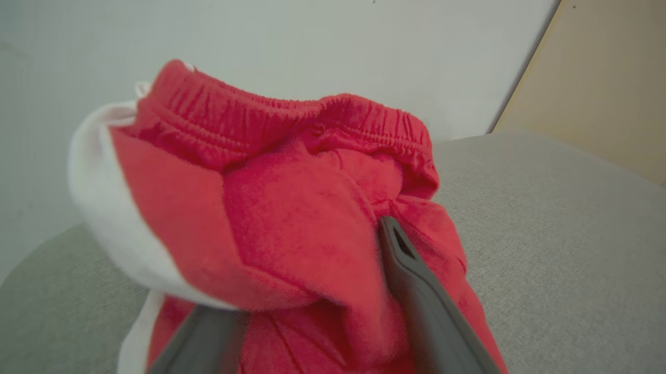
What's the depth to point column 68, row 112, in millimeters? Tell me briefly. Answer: The camera is separated from point column 68, row 112 by 308mm.
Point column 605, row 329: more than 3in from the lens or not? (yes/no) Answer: Yes.
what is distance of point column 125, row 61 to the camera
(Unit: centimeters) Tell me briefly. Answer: From the viewpoint of this photo, point column 125, row 61 is 31.1cm away.
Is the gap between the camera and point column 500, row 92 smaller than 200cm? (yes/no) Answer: Yes.
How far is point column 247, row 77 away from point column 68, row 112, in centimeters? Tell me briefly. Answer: Point column 68, row 112 lies at a distance from point column 247, row 77 of about 24.3cm.
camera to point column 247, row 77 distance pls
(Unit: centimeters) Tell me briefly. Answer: From the viewpoint of this photo, point column 247, row 77 is 40.6cm away.
